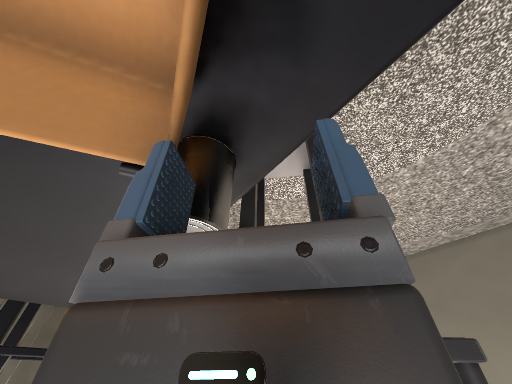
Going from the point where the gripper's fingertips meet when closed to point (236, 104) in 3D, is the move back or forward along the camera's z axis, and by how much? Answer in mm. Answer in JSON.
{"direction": "forward", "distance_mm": 68}

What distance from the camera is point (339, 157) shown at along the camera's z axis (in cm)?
9.1

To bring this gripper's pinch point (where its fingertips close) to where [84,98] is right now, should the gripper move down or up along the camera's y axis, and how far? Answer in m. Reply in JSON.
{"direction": "up", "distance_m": 0.039}

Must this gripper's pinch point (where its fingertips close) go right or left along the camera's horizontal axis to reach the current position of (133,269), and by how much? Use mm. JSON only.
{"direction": "left", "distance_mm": 32}

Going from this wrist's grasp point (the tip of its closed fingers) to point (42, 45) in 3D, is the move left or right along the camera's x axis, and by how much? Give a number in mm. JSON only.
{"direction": "left", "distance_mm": 143}

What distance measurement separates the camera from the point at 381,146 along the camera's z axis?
1.115 metres

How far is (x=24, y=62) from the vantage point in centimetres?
14.0

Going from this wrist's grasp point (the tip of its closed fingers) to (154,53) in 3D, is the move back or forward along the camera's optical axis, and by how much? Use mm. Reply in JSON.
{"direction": "forward", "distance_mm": 31}

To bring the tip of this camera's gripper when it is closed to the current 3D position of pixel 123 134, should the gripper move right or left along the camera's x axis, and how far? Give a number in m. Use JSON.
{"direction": "left", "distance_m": 0.078}

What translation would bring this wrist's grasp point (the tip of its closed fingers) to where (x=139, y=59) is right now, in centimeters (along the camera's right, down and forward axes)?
(-8.1, -7.7, 3.4)

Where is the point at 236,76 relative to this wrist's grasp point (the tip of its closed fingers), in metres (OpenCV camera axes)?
(-0.011, -0.073, 0.049)

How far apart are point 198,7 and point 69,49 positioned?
142 millimetres

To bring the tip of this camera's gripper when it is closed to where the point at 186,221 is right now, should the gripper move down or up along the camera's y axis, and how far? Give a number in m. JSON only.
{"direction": "down", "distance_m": 0.038}

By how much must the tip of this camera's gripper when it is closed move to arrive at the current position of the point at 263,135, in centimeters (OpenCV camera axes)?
(1.3, -3.6, 9.2)

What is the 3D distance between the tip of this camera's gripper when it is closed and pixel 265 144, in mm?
106

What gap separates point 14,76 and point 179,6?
0.354 feet

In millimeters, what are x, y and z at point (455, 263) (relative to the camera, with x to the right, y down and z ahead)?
(1620, 581, 1782)

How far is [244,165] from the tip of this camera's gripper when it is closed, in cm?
12.5

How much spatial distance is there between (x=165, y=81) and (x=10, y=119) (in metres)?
0.098

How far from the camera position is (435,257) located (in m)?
1.905
